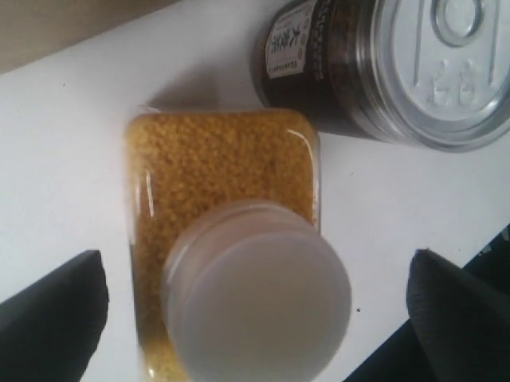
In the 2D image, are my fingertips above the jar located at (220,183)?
no
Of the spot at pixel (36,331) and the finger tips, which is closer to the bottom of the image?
the spot at pixel (36,331)
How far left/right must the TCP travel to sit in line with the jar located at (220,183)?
1.0 cm left
